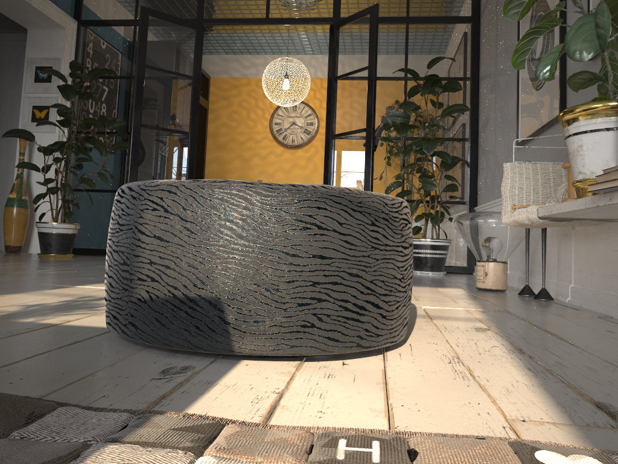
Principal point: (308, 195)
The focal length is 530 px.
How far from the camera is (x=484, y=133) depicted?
15.1 ft

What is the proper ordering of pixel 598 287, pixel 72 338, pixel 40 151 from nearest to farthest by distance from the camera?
pixel 72 338 < pixel 598 287 < pixel 40 151

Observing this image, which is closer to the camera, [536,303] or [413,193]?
[536,303]

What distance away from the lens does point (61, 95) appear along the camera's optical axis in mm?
5257

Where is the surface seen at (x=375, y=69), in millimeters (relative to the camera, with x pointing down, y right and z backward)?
(-1087, 575, -4601)

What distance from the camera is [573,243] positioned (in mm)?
2442

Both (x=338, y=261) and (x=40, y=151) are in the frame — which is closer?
(x=338, y=261)

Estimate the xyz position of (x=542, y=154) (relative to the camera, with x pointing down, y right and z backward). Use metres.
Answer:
(-0.23, 1.29, -2.96)

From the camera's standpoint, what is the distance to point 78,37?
5443 mm

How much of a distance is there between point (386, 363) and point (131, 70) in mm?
4976

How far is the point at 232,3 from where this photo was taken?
5.29 m

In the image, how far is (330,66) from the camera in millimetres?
5089

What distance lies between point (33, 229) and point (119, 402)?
5.05m

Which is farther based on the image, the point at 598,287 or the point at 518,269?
the point at 518,269

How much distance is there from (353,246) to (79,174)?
4911 mm

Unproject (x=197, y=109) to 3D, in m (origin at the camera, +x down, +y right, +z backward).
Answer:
(-0.84, -1.09, -5.21)

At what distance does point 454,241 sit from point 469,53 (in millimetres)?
1749

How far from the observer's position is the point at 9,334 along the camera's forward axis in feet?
3.78

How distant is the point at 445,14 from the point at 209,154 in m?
4.17

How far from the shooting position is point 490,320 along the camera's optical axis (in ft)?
5.70

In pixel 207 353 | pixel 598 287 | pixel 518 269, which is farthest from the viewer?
pixel 518 269

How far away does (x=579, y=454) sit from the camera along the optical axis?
54 centimetres

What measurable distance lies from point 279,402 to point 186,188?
44cm
